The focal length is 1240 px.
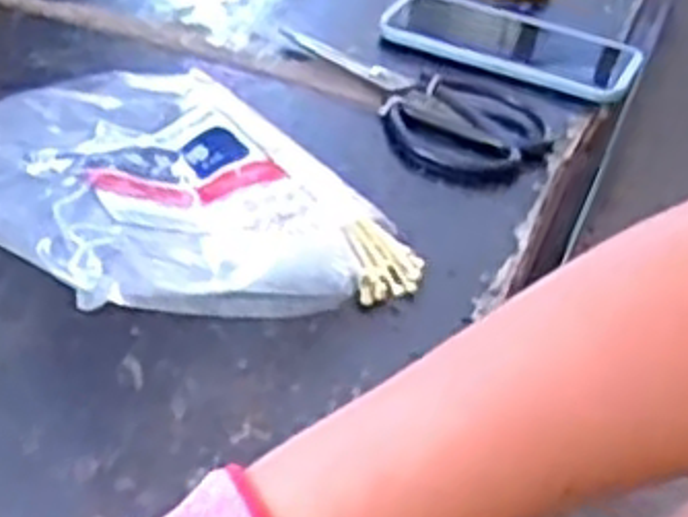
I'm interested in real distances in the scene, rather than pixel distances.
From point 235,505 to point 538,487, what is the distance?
0.08m

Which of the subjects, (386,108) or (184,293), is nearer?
(184,293)

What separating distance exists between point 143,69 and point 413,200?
7.87 inches

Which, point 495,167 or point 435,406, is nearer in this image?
point 435,406

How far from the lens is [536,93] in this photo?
0.80 meters

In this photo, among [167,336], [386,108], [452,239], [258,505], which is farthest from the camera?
[386,108]

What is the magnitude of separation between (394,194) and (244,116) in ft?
0.32

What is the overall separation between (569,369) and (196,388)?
0.26 meters

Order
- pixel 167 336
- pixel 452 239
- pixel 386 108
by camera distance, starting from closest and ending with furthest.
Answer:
1. pixel 167 336
2. pixel 452 239
3. pixel 386 108

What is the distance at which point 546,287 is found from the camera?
0.33 m

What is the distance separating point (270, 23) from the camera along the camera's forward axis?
84.0cm

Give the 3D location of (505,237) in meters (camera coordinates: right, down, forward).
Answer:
(0.086, -0.011, 0.672)

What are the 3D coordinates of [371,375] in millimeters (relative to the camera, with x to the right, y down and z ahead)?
(13, 54, 570)

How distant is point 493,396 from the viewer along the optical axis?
0.31 metres

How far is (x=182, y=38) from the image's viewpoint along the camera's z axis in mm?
814

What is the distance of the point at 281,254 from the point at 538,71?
29.7 cm

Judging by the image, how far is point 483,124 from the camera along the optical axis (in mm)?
755

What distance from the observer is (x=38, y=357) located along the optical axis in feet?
1.82

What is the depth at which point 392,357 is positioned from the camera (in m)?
0.58

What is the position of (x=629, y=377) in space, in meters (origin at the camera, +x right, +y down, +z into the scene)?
(0.070, 0.030, 0.312)

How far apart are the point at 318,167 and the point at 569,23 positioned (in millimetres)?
321

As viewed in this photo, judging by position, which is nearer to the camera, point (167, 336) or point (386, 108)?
point (167, 336)

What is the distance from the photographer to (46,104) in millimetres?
711
